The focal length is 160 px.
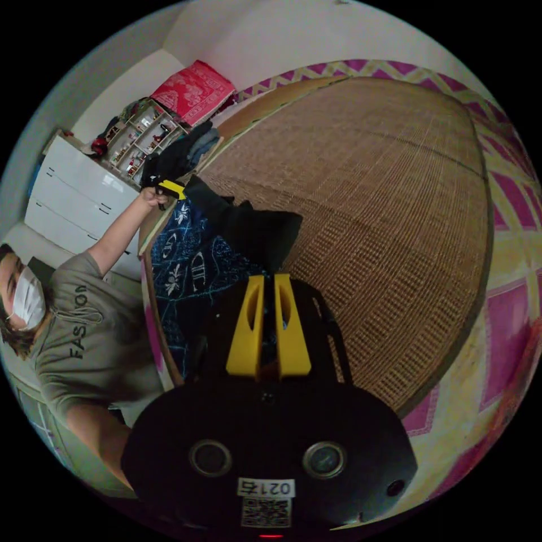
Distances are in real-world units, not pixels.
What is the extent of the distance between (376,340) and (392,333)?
2.3 centimetres

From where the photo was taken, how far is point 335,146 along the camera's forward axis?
31.8 cm

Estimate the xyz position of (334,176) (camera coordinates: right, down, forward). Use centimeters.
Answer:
(14.3, -21.3, 28.8)

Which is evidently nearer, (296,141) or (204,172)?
(296,141)

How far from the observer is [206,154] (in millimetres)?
765

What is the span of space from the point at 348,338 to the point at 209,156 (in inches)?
42.43

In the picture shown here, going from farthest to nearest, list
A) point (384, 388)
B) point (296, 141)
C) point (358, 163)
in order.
point (296, 141) > point (358, 163) > point (384, 388)

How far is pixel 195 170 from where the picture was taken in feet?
2.407

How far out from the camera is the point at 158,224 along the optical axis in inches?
28.31

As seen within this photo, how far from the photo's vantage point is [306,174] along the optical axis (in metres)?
0.329

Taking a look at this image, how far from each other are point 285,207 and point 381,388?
36.0cm

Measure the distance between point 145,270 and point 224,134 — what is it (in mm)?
1040

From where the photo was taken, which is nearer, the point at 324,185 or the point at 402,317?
the point at 402,317

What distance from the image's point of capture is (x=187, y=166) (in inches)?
27.49

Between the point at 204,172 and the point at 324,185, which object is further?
the point at 204,172

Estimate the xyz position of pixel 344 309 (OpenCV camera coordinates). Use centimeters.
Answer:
(10.7, 4.9, 20.6)

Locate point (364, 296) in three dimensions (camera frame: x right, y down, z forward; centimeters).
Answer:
(13.4, 2.9, 19.8)

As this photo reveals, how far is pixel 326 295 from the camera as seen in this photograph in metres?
0.225

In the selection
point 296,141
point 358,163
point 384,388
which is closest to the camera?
point 384,388

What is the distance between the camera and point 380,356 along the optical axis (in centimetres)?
16.0

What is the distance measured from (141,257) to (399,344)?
3.408ft

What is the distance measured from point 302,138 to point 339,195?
316 millimetres

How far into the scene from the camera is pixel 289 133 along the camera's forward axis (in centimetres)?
44.4
